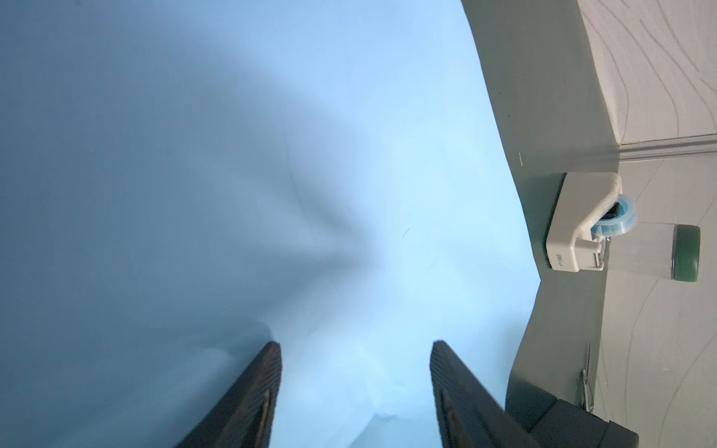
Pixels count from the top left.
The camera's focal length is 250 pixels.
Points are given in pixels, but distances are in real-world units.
Between point (581, 128) and point (588, 183), how far is it? -> My estimate is 0.123 metres.
distance camera point (581, 128) -> Approximately 0.360 metres.
Can you tell if point (354, 54) is more than 0.2 metres away from the camera? True or false? -> False.
Estimate depth: point (588, 183). -> Around 0.288 metres.
Estimate the camera's range to point (169, 123). -> Roughly 0.073 metres from the viewpoint.
Give the depth of point (502, 398) relative to the camera. -> Close to 0.226 metres.
